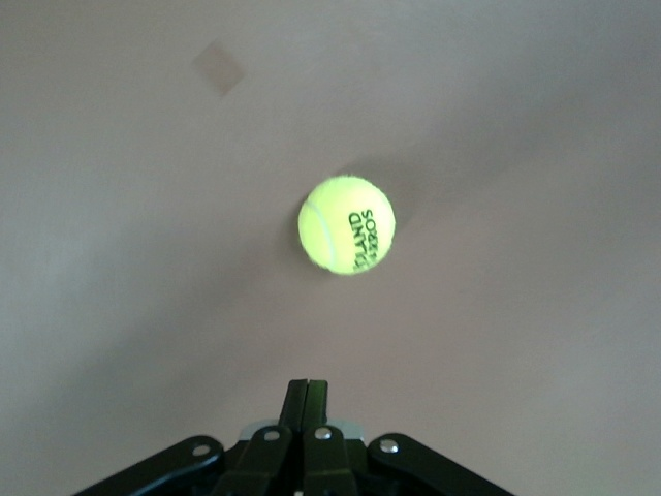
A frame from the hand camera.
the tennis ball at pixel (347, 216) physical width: 7 cm
